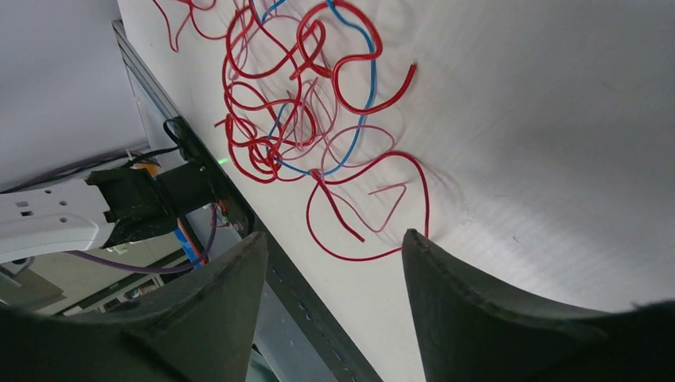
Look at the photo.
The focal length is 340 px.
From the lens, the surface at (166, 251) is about 267.7 centimeters away.
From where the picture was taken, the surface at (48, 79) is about 54.5 centimeters away.
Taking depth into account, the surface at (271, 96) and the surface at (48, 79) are 51.1 centimeters apart.
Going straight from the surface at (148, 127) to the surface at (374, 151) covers 63.8 centimeters.
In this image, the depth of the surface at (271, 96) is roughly 26.4 centimeters.
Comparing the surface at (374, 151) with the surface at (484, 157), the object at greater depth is the surface at (374, 151).
